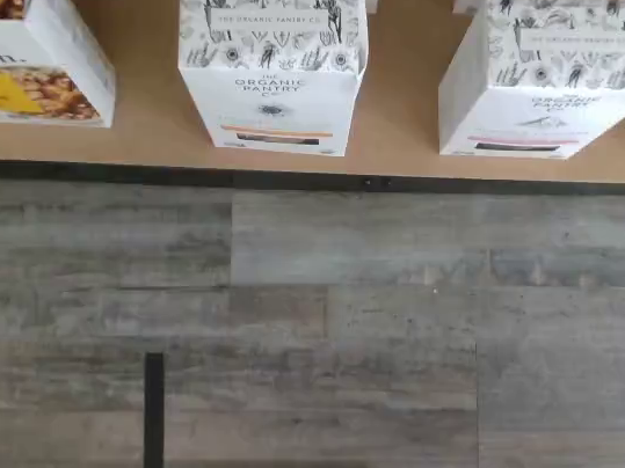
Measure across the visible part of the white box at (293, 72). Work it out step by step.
Real size ≈ 12.1 cm
Opposite edges: (181, 72), (363, 72)
Size in the image = 363 − 181 = 182 px
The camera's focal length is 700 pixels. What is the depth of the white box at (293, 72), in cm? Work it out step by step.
Depth = focal length × real size / size in the image = 700 × 12.1 / 182 = 46.5 cm
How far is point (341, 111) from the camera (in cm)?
53.2
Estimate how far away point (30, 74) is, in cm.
51.4
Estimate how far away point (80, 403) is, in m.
0.679
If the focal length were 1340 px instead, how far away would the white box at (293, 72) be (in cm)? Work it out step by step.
Depth = focal length × real size / size in the image = 1340 × 12.1 / 182 = 89.1 cm
